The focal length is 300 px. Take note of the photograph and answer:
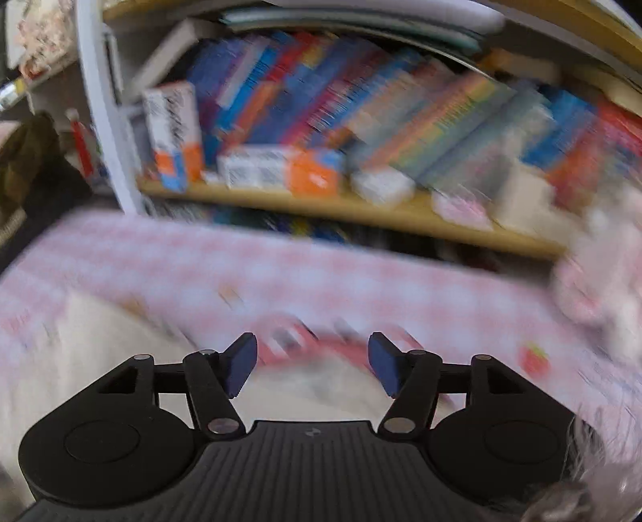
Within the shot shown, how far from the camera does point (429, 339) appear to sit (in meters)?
0.233

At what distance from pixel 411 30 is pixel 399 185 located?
0.174 m

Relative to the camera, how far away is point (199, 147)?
0.374 metres

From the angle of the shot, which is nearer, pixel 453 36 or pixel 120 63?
pixel 453 36

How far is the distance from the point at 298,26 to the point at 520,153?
293 millimetres

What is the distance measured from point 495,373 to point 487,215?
29.1 cm

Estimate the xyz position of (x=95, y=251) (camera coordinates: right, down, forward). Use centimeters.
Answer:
(-30.1, -2.2, 34.3)

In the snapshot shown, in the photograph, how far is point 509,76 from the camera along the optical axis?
23.4cm

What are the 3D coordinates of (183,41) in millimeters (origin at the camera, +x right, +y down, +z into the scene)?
(-157, -279, 270)

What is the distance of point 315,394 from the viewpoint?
0.202 metres

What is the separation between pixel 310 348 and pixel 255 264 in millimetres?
118

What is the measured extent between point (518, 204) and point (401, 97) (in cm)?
18.0

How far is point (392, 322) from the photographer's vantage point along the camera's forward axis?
0.816 feet

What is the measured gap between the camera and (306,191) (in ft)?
1.105

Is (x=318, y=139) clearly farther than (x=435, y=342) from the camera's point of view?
Yes

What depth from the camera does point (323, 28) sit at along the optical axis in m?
0.255

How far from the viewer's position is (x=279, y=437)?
0.176 feet

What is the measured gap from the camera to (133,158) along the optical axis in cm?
38.8

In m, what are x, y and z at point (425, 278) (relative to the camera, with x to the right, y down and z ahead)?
(0.116, 0.011, 0.288)

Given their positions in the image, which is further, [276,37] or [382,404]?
[276,37]

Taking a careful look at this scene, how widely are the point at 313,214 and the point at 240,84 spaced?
19.4cm

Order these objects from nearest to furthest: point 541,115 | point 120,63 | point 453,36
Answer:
1. point 453,36
2. point 541,115
3. point 120,63

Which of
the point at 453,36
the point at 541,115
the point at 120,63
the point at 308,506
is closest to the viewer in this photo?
the point at 308,506
